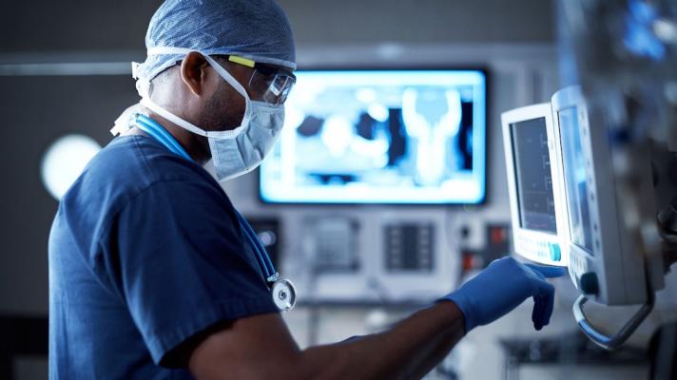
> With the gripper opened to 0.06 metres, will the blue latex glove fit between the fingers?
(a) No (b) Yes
a
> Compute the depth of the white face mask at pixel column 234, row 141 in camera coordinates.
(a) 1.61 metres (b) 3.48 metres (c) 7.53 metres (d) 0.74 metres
a
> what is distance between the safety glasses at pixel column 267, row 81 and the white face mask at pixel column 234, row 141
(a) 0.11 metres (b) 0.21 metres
a
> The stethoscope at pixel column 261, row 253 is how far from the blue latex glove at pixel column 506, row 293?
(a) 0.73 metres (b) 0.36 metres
b
